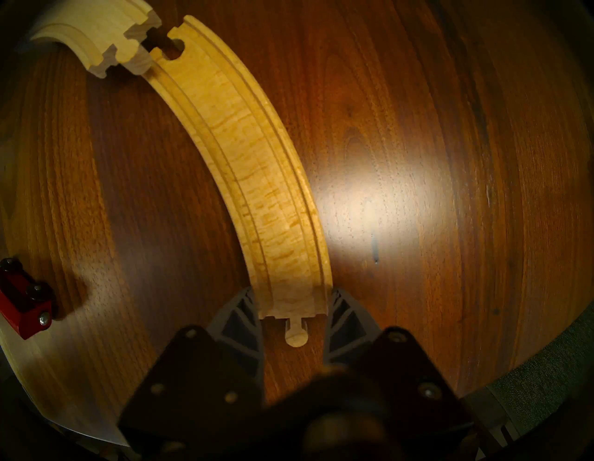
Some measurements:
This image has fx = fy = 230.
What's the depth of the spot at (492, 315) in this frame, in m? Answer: 0.126
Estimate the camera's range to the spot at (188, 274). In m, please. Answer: 0.120
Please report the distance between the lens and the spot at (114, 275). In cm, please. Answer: 12.0
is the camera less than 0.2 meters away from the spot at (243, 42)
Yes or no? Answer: yes
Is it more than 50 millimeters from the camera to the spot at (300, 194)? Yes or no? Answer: yes
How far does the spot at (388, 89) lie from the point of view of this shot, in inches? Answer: 4.3
